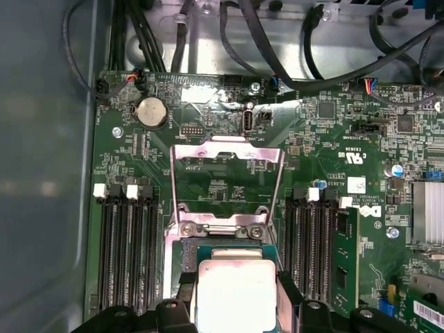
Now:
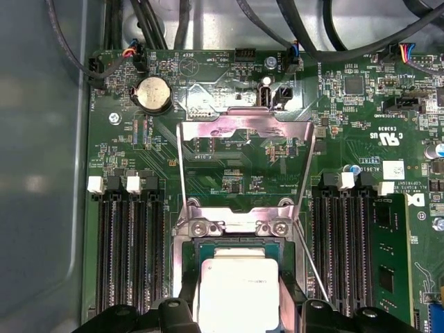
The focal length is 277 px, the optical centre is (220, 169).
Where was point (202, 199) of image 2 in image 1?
[191, 204]
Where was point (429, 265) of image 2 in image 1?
[381, 266]
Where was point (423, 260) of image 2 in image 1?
[376, 262]
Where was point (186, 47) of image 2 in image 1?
[181, 68]
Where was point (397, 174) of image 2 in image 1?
[359, 189]
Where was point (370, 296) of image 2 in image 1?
[329, 291]
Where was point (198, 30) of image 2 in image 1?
[193, 53]
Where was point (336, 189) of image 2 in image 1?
[305, 201]
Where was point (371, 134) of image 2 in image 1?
[339, 153]
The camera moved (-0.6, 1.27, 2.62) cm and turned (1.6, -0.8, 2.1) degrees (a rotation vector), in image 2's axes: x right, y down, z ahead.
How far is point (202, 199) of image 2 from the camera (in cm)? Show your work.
Match in image 1: (191, 204)
Lens distortion: small
Corrected for the turn = (191, 204) rotated by (-1.6, 0.8, -2.1) degrees = (196, 213)
Disparity in y = 213 − 199 = 14 px
Pixels from centre = 213 − 169 = 44 px
Depth = (focal length × move down − pixels from centre × move ahead) / disparity = (277 × 1.27 − 44 × 2.62) / 14 = (351.79 − 115.28) / 14 = 236.51 / 14 = 16.9 cm
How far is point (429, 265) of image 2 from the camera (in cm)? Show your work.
Match in image 1: (381, 266)
Lens distortion: small
Corrected for the turn = (381, 266) rotated by (-1.6, 0.8, -2.1) degrees = (392, 269)
Disparity in x = 392 − 429 = -37 px
Pixels from centre = 392 − 220 = 172 px
Depth = (focal length × move right − pixels from centre × move ahead) / disparity = (277 × (-0.6) − 172 × 2.62) / (-37) = (-166.2 − 450.64) / (-37) = -616.84 / (-37) = 16.7 cm
